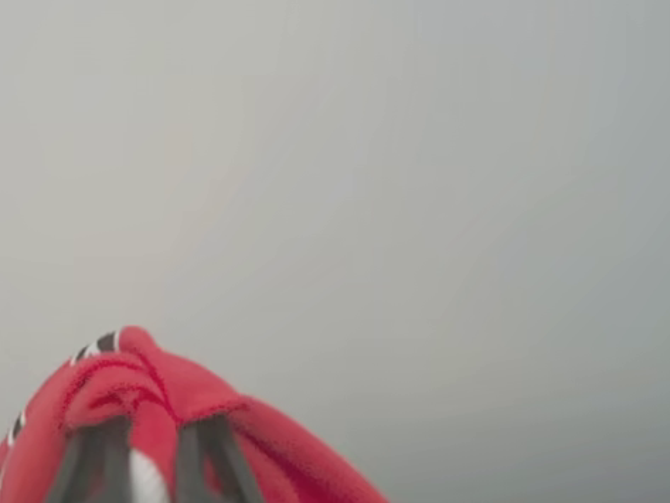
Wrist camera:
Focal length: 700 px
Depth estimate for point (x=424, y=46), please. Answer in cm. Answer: 41.8 centimeters, roughly.
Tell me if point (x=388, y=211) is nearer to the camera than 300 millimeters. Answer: no
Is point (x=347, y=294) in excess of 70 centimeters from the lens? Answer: no
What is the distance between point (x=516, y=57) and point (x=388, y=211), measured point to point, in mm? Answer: roughly 117 millimeters
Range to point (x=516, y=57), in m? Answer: The camera is 0.430 meters from point (x=516, y=57).
